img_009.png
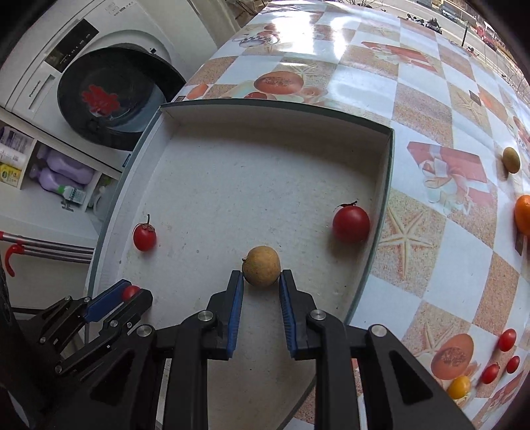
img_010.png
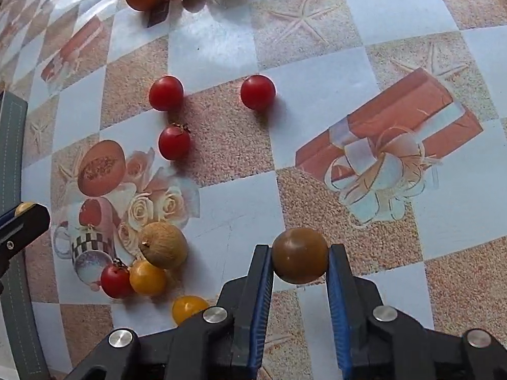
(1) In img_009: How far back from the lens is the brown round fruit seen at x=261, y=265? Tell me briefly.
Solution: The camera is separated from the brown round fruit seen at x=261, y=265 by 112 mm.
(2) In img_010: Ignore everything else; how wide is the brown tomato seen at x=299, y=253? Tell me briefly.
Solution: To grasp the brown tomato seen at x=299, y=253, the gripper must open about 21 mm.
